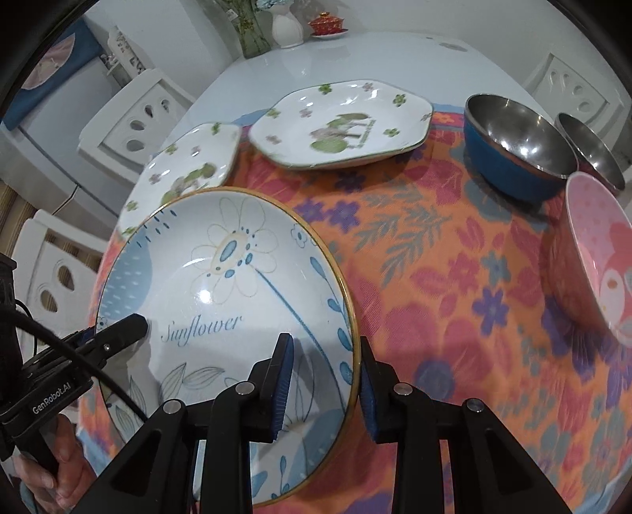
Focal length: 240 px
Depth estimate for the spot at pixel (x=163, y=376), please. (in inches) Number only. 5.5
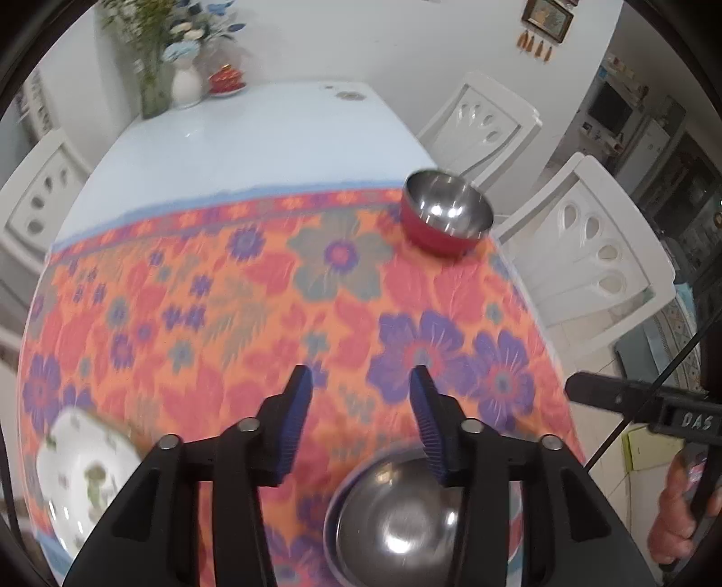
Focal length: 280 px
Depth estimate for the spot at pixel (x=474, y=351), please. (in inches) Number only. 10.9
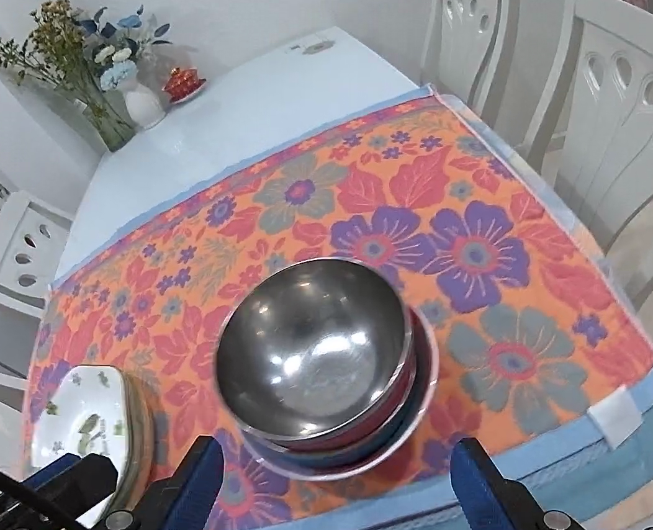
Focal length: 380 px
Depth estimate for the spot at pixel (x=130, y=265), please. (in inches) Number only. 20.4
